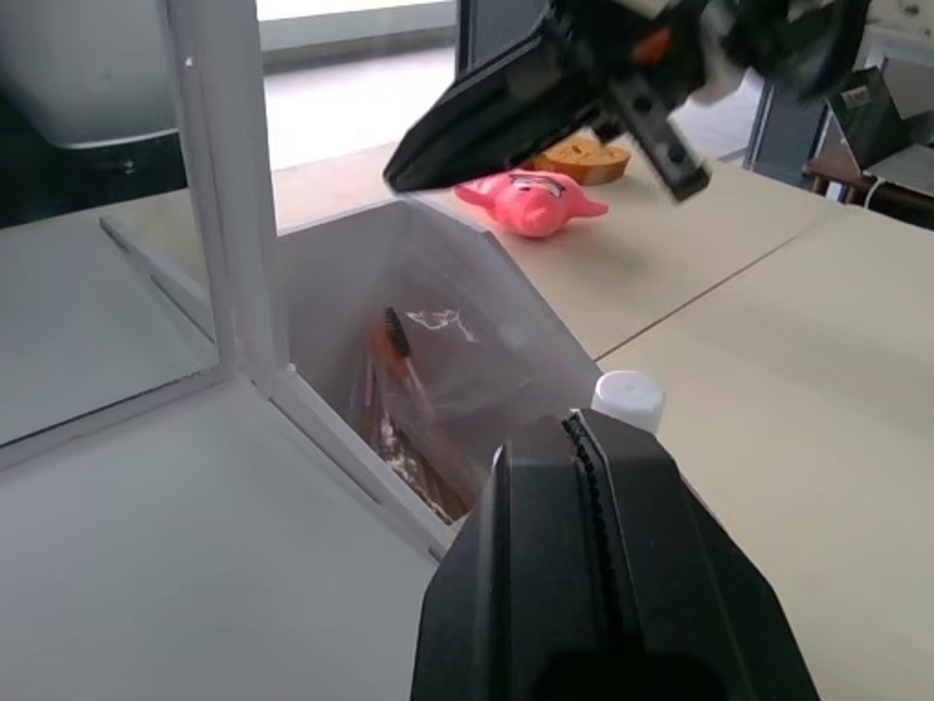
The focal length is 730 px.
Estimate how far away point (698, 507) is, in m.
0.069
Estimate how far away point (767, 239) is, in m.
0.621
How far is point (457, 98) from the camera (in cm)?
25.1
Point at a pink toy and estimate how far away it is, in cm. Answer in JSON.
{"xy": [529, 202], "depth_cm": 54.8}
